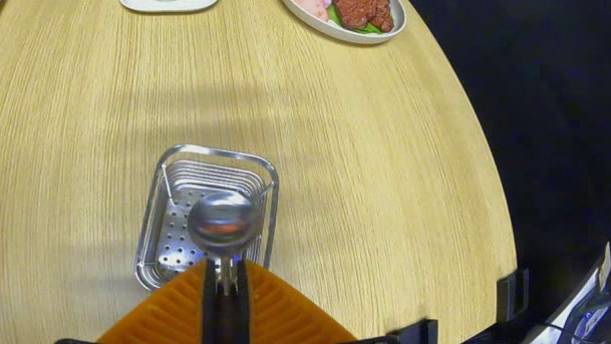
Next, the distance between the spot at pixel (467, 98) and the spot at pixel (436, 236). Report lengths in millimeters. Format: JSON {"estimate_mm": 228}
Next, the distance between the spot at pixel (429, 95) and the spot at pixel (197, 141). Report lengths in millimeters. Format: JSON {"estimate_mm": 297}
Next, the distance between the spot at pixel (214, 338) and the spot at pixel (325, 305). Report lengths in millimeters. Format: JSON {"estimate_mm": 212}
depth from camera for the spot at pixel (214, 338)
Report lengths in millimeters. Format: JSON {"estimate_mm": 86}
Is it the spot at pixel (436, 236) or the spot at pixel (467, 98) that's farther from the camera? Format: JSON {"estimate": "spot at pixel (467, 98)"}
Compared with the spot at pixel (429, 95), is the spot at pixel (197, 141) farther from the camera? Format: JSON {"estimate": false}
